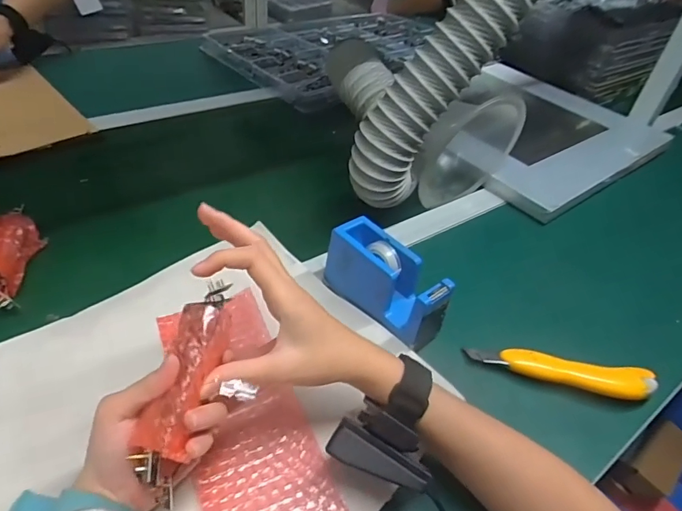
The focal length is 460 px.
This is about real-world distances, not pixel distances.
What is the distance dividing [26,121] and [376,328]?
0.624m

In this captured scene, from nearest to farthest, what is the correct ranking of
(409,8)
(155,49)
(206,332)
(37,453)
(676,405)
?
(206,332) < (37,453) < (155,49) < (676,405) < (409,8)

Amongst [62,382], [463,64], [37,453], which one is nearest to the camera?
[37,453]

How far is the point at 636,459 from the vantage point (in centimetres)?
102.5

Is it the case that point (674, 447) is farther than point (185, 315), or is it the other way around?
point (674, 447)

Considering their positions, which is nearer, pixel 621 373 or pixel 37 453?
pixel 37 453

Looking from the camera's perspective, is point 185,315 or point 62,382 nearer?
point 185,315

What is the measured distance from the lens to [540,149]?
107.4 centimetres

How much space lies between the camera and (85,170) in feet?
2.060

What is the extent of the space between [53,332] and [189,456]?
0.217 metres

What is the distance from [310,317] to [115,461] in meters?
0.152

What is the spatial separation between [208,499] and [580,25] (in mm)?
1164

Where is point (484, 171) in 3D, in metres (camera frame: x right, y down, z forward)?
(0.210, -0.123, 0.680)

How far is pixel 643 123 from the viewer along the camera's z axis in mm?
886

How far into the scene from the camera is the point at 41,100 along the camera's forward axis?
0.750m

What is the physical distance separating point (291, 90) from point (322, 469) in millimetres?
663

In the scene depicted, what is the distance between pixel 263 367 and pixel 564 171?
1.960 ft

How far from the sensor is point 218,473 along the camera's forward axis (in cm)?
34.9

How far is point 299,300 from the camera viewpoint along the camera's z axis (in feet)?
1.053

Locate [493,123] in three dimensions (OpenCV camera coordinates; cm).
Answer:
(21.1, -18.3, 64.0)

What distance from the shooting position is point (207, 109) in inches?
30.71

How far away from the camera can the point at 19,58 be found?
2.769 feet

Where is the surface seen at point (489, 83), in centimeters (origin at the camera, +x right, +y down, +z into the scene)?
(34.4, -39.9, 107.2)
